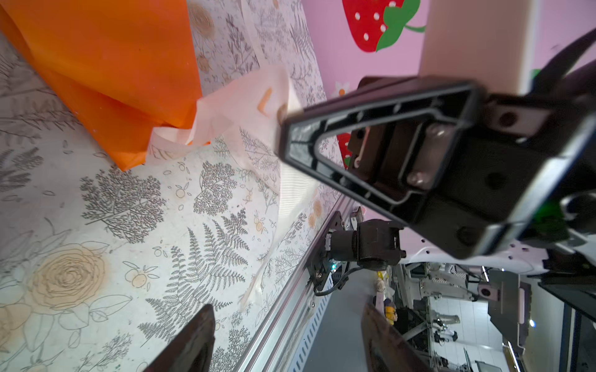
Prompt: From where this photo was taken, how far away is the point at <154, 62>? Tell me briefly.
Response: Its depth is about 7.0 in.

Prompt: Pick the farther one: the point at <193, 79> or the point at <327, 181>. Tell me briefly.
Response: It's the point at <193, 79>.

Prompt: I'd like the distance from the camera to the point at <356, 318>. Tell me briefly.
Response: About 22.5 in.

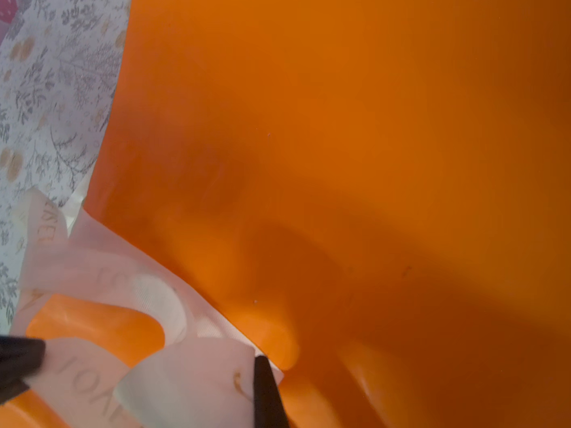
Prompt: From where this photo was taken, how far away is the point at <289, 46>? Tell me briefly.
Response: Its depth is about 4.5 in.

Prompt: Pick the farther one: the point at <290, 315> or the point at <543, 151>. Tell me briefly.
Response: It's the point at <290, 315>.

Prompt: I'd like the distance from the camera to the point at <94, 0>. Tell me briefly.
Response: About 12.2 in.

